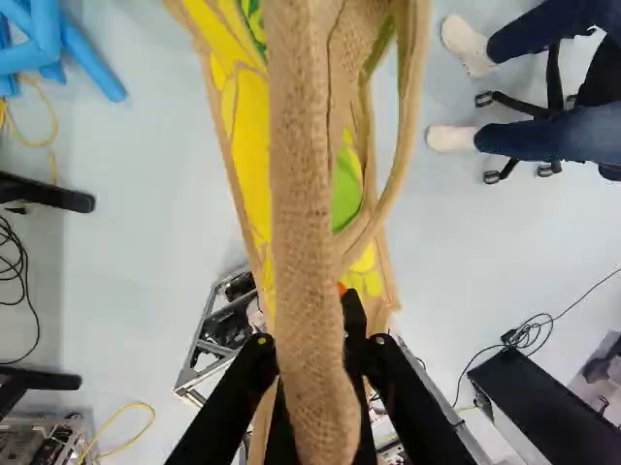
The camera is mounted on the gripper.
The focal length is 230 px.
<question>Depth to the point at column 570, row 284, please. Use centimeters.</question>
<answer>171 cm</answer>
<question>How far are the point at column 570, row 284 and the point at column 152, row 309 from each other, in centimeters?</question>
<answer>277 cm</answer>
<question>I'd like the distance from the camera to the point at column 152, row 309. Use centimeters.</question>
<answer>102 cm</answer>
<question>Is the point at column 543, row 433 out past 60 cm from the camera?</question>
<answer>yes</answer>
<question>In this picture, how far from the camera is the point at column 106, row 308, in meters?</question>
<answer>0.98 m</answer>
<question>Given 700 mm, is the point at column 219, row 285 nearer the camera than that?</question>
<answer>no</answer>
